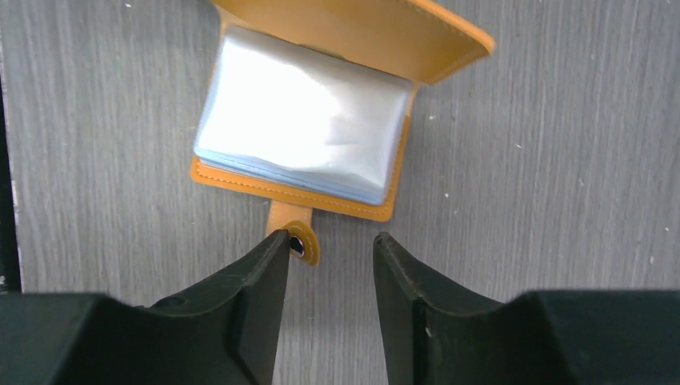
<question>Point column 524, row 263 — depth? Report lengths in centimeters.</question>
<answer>21.1 centimeters</answer>
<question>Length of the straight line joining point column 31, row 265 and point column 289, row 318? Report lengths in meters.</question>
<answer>0.136 meters</answer>
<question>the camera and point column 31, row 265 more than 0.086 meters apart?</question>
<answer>Yes</answer>
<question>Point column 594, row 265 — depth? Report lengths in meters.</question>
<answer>0.217 meters</answer>
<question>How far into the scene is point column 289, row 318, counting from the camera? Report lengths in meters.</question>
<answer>0.197 meters</answer>
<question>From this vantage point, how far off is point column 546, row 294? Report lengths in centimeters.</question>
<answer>3.6 centimeters</answer>
